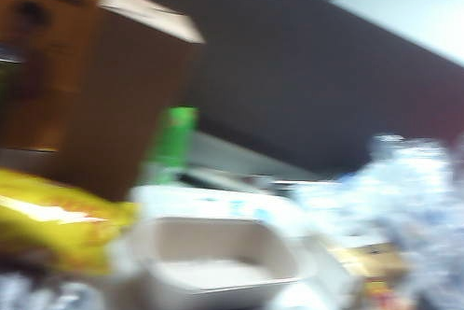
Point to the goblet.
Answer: I can't find the goblet in this picture.
Find a bowl and give the pixel.
Answer: (217, 261)
